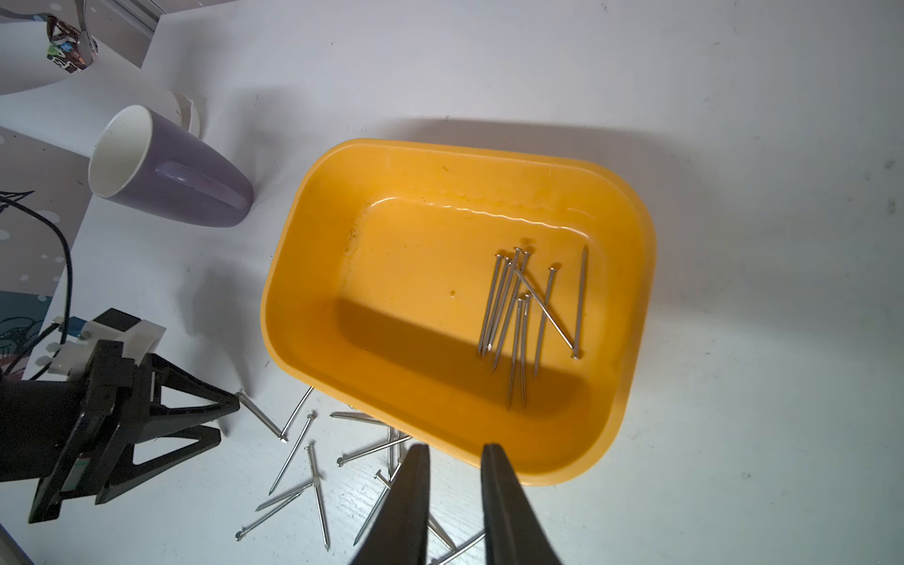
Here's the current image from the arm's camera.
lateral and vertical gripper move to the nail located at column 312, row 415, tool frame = 12.4 centimeters left, 13.3 centimeters down
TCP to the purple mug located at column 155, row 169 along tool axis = 20.5 centimeters
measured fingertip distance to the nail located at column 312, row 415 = 22.6 centimeters
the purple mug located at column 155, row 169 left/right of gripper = left
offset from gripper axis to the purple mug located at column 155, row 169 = 24.6 centimeters left, 4.7 centimeters up
